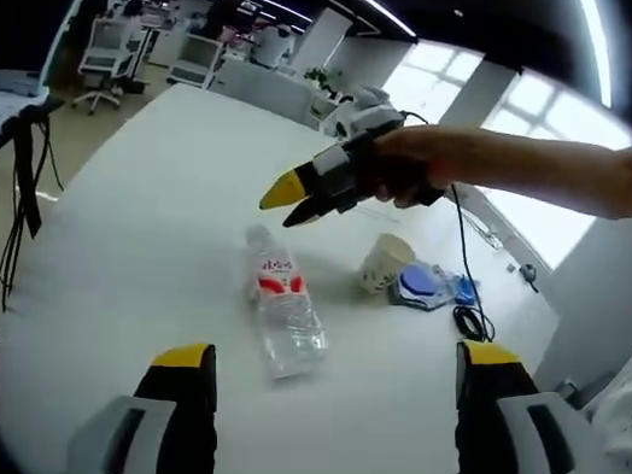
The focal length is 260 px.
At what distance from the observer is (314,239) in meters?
0.421

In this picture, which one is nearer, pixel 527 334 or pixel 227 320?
pixel 227 320

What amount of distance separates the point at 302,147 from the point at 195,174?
0.447 meters

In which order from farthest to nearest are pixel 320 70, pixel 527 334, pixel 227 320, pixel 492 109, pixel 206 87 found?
pixel 320 70, pixel 492 109, pixel 206 87, pixel 527 334, pixel 227 320

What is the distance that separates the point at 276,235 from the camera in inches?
15.02

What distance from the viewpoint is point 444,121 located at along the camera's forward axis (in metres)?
2.854

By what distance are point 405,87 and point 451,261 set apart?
13.490ft

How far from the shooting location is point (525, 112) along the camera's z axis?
1.899 meters

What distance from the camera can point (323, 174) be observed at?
0.241 metres

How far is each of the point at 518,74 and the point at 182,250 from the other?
367.6cm

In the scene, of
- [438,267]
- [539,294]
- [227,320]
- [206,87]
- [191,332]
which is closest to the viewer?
[191,332]

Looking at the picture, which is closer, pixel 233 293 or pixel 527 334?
pixel 233 293

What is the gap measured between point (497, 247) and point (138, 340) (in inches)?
73.94

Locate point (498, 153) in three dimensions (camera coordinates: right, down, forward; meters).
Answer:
(0.183, -0.085, 0.198)

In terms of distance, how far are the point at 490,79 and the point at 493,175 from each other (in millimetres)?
3485

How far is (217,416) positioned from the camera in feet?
0.518

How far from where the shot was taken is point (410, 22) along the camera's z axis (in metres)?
3.119

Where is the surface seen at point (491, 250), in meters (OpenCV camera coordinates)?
(0.998, 0.079, 1.202)

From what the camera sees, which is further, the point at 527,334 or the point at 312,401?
the point at 527,334

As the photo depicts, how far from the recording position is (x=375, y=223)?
59.9 centimetres

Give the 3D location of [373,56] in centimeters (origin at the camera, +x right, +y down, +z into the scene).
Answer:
(117.2, -397.0, 443.7)

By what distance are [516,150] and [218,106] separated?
2.700ft

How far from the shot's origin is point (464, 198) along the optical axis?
252.0 cm
